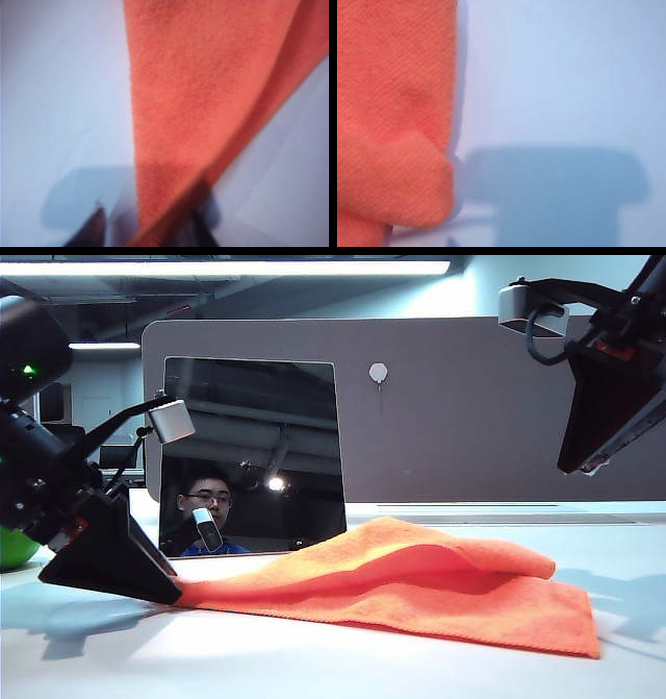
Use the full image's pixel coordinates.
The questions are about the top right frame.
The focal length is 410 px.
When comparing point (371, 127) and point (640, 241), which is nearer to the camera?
point (371, 127)

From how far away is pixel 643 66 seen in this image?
0.206 metres

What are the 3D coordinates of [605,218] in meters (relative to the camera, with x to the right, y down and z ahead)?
(0.047, 0.043, 0.193)

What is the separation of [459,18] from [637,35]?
8.6 centimetres

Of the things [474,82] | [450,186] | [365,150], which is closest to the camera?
[365,150]

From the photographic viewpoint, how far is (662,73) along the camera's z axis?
0.678 ft

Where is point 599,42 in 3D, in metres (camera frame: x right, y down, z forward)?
(0.046, -0.039, 0.206)

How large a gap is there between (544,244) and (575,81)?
0.077 metres

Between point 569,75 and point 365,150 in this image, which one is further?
point 569,75

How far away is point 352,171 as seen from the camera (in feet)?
0.493

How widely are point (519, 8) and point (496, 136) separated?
0.064 metres

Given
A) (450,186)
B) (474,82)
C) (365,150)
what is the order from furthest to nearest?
(474,82) > (450,186) > (365,150)

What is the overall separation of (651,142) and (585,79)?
0.042 meters

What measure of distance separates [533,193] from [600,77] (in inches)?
2.51

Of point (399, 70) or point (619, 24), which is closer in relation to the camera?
point (399, 70)

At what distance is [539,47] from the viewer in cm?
20.3

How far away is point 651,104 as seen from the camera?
0.204 meters

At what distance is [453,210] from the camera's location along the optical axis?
18.4 centimetres

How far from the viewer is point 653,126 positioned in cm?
20.2

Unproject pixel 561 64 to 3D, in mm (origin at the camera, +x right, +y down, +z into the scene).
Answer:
(28, -28, 202)

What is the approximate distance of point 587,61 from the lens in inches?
8.02

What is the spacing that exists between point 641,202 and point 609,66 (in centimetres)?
6.5

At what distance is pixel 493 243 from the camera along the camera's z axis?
18.5cm
